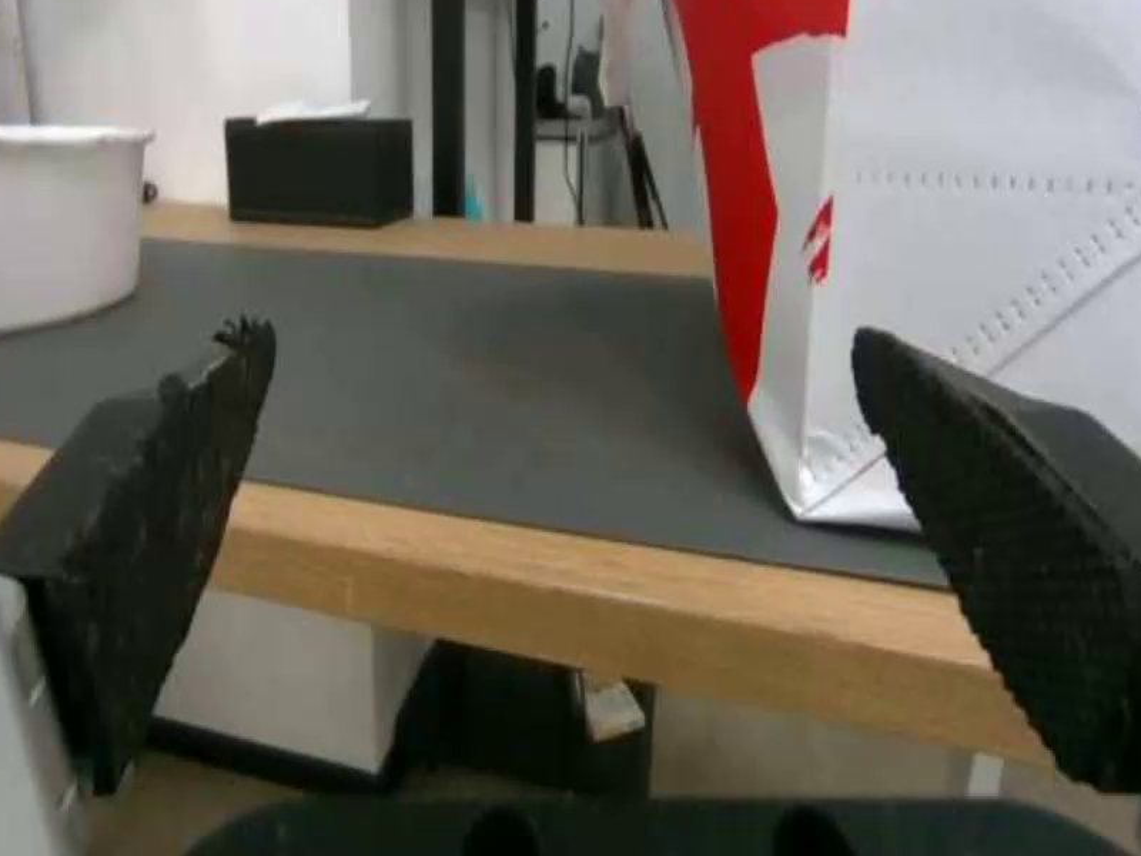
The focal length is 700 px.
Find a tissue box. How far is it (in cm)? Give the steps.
Position in the image: (295, 171)
Endpoints: (227, 172), (411, 172)
Span in the image = 411 - 227 = 184 px
Physical span ≈ 22.5 cm
Depth = focal length · physical span / span in the image = 700 · 22.5 / 184 = 85.6 cm
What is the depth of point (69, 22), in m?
1.023
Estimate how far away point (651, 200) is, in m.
2.963
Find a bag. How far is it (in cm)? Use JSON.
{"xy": [933, 26], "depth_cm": 23.4}
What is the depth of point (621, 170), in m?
2.968
